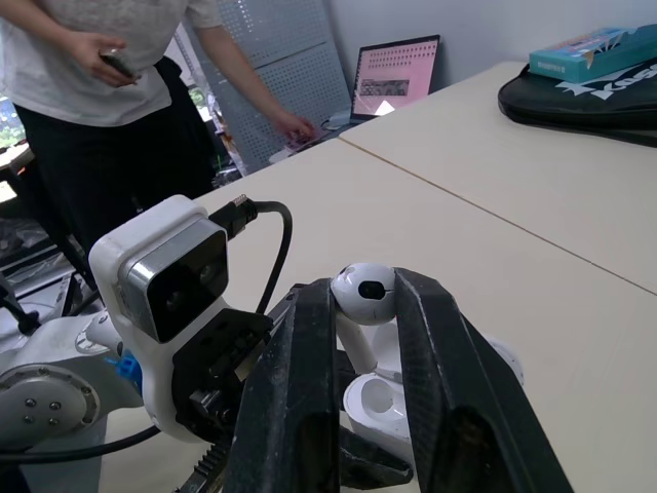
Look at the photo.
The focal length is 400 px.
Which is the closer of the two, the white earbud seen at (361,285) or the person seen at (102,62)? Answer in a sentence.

For the white earbud seen at (361,285) versus the person seen at (102,62), closer to the camera is the white earbud.

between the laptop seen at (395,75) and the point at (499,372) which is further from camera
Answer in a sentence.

Between the laptop seen at (395,75) and the point at (499,372), the greater distance from the camera belongs to the laptop seen at (395,75).

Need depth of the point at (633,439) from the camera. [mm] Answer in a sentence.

Measured from the camera, the point at (633,439) is 207 mm away.

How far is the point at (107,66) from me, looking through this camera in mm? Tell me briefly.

The point at (107,66) is at a depth of 769 mm.

